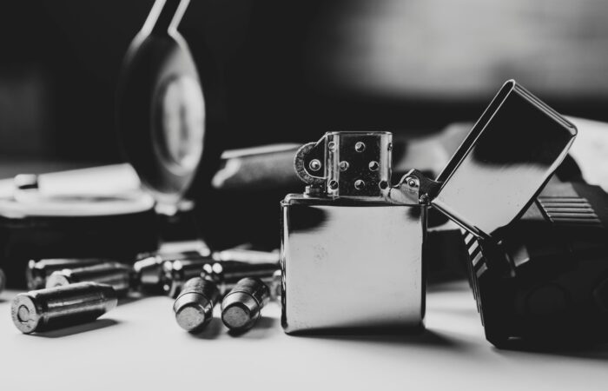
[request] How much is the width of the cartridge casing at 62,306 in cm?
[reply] approx. 1.1 centimeters
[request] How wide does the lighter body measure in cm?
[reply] approx. 3.7 centimeters
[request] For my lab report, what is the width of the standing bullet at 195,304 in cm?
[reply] approx. 1.0 centimeters
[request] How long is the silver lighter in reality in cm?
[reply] approx. 8.5 centimeters
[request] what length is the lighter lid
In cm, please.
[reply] approx. 3.7 centimeters
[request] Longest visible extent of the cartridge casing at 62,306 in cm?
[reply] approx. 2.9 centimeters
